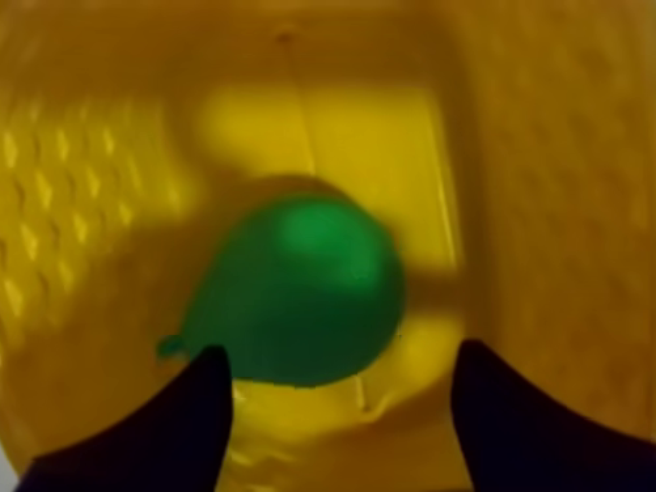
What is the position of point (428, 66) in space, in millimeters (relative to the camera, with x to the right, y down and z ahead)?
(40, -72, 190)

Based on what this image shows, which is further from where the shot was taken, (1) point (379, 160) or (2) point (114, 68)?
(1) point (379, 160)

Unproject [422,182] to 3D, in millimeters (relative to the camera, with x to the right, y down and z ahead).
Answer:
(38, -26, 203)

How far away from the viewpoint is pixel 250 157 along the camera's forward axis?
0.21 metres

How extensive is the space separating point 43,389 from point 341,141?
5.86 inches

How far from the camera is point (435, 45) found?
7.32 inches

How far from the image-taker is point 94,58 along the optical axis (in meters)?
0.17

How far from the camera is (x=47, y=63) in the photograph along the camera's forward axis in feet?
0.49

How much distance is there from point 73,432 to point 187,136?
0.13m

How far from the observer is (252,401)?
0.22 meters

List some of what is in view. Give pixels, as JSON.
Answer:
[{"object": "yellow basket", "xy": [550, 196]}, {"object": "pear", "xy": [295, 295]}]

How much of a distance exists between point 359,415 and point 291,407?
0.03m

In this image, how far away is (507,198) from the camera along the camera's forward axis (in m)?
0.17

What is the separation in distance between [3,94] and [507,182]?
0.588 feet

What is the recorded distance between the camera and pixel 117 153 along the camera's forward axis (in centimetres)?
18.7

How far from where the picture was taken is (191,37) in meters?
0.19

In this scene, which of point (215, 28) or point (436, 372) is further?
point (436, 372)

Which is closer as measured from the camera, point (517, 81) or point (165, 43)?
point (517, 81)
